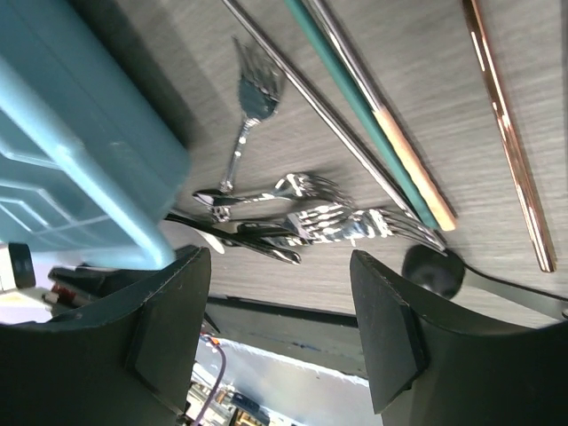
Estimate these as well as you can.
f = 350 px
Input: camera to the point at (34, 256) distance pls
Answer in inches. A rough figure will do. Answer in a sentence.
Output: The point at (34, 256) is at a depth of 17 in.
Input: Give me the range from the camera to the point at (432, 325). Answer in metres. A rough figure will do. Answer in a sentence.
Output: From where the picture was taken, the point at (432, 325) is about 0.07 m away.
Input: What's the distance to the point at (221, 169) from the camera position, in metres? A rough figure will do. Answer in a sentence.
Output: The point at (221, 169) appears at a camera distance of 0.27 m.
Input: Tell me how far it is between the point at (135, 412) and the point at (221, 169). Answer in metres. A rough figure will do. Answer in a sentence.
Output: distance from the point at (135, 412) to the point at (221, 169) is roughly 0.21 m
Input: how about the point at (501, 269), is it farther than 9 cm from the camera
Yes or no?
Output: Yes
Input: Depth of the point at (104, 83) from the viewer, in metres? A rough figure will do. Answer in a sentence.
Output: From where the picture was taken, the point at (104, 83) is about 0.20 m away.
